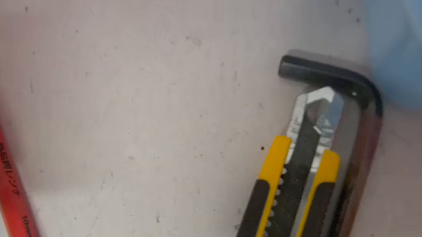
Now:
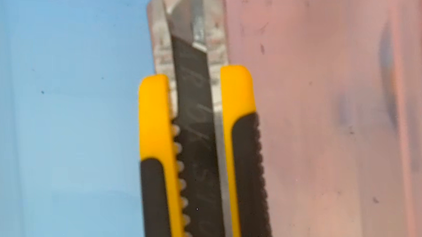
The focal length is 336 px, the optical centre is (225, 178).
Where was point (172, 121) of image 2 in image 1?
moved
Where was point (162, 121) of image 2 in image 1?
moved
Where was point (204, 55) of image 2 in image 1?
moved
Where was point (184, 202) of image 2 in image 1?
moved
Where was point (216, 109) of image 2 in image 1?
moved
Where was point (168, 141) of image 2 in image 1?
moved
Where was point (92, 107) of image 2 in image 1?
out of view
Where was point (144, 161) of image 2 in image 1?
moved
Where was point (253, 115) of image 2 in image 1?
moved
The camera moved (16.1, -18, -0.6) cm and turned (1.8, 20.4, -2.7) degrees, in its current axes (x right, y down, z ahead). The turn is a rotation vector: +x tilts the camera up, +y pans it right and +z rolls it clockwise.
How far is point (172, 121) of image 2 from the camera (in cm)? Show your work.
In image 1: it moved, so can't triangulate
Estimated depth ≈ 8.1 cm
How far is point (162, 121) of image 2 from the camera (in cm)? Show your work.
In image 1: it moved, so can't triangulate
Estimated depth ≈ 7.9 cm
